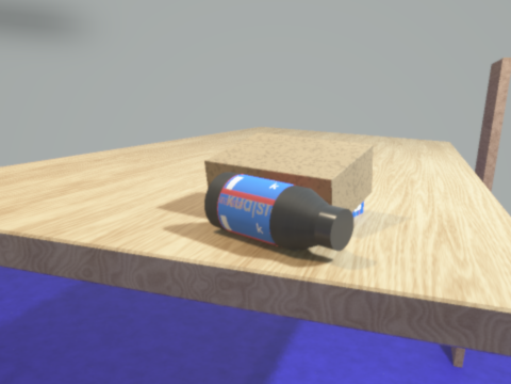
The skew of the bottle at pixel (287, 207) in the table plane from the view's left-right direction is 42°.
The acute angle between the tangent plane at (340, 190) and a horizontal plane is 90°.
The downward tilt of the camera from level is 11°.
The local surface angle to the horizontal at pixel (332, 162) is 14°.
